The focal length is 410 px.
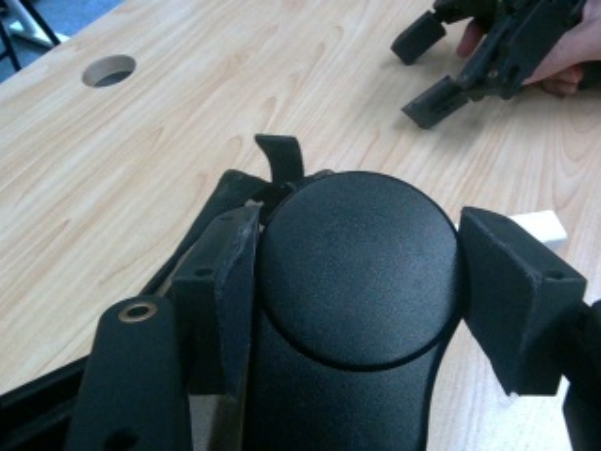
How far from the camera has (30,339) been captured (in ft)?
0.769

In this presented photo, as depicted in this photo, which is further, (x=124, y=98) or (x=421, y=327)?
(x=124, y=98)

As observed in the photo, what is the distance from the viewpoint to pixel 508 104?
0.299 meters

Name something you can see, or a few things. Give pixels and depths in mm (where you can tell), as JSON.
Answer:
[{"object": "black rounded case", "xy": [355, 264], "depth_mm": 91}, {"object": "white block", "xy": [538, 228]}]

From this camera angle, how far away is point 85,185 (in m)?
0.301

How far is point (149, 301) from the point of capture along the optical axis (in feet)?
0.237

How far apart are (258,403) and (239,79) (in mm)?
316

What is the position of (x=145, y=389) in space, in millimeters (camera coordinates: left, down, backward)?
(20, 21, -54)

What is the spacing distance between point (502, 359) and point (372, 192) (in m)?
0.045

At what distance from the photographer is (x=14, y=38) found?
1.609m

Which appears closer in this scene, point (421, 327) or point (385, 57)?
point (421, 327)

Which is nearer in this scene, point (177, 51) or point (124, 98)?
point (124, 98)

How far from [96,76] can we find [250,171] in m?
0.217

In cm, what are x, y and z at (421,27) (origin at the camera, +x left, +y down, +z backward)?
(-9.6, -15.7, -31.7)

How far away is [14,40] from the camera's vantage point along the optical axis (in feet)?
5.255

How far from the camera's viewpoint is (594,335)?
0.210 feet

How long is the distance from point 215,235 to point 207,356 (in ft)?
0.086

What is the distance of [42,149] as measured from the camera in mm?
330
